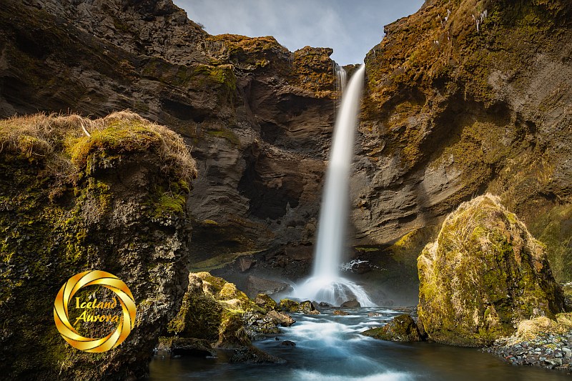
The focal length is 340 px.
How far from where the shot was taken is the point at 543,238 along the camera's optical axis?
21.6m

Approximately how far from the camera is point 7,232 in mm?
4695

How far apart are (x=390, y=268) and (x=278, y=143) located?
2258 centimetres

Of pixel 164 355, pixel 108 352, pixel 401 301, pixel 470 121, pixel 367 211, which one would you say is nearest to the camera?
pixel 108 352

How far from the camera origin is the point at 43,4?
26734mm

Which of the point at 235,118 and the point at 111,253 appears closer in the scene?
the point at 111,253

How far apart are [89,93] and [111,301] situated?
96.9 ft

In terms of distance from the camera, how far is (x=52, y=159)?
5414mm

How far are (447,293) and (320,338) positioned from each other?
4.61 meters

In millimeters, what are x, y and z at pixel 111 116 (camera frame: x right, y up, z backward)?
(-3355, 1433, -6504)

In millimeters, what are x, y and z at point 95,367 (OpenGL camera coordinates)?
(-2723, -2534, -4824)

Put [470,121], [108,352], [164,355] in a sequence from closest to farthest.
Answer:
[108,352] < [164,355] < [470,121]

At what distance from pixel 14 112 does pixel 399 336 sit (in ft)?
97.5

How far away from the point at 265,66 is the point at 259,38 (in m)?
4.69

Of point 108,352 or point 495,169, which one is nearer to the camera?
point 108,352

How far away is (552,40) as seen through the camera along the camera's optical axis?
23031 mm

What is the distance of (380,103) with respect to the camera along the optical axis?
36844mm

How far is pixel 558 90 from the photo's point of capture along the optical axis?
2262 centimetres

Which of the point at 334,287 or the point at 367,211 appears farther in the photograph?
the point at 367,211

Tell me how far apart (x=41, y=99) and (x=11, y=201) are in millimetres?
27478

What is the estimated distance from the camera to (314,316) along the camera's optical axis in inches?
667

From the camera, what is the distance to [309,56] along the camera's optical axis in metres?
44.6

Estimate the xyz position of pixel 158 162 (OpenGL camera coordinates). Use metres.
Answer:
(-2.29, 0.50, -6.07)
